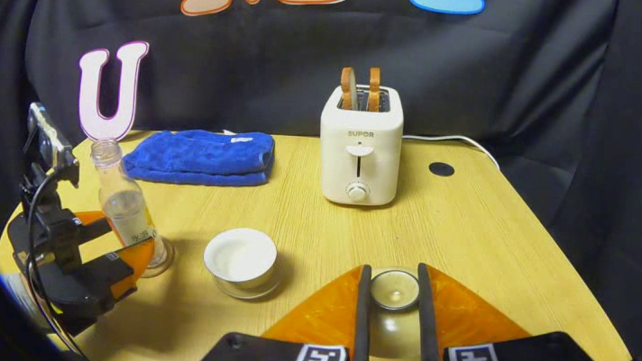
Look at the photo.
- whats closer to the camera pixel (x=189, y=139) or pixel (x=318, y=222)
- pixel (x=318, y=222)
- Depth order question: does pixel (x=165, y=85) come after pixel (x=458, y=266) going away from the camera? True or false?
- true
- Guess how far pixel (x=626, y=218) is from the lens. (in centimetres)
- about 39.1 cm
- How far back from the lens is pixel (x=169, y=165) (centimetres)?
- about 55.6 cm
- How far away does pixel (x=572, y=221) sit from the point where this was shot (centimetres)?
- about 56.8 cm
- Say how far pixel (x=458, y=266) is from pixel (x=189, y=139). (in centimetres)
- about 63.7 cm
